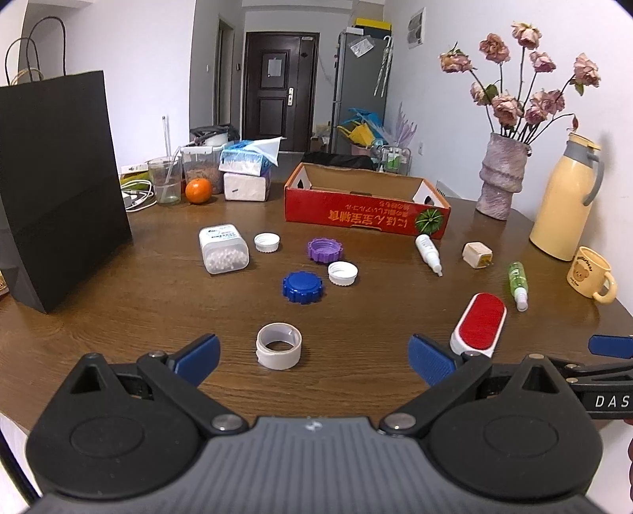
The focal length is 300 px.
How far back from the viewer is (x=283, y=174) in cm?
354.2

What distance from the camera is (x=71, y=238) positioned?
0.341m

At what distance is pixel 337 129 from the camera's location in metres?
2.909

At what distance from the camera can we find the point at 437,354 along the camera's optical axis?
10.6cm

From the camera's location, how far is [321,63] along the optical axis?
3.971 metres

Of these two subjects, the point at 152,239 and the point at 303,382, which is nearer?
the point at 303,382

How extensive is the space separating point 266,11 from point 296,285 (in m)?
5.085

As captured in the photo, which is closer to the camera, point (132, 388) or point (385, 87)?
point (132, 388)

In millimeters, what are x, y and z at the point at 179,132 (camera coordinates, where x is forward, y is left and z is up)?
(2494, 1341, 1291)

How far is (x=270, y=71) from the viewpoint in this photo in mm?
4013

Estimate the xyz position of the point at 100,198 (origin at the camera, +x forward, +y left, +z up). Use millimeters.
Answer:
(398, 365, 110)

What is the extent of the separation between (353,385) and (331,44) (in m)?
5.042

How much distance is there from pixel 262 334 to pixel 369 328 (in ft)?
0.429

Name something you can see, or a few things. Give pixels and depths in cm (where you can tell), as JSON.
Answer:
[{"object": "short white ring-shaped cap", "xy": [279, 346]}, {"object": "purple ridged lid", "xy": [325, 248], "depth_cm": 47.7}, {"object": "black paper bag", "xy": [55, 189]}, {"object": "blue ridged lid", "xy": [302, 286], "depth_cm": 37.8}]

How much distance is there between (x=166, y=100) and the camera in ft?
7.538

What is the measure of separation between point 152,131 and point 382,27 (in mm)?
2702

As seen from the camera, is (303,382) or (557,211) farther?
(557,211)

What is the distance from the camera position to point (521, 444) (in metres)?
0.042
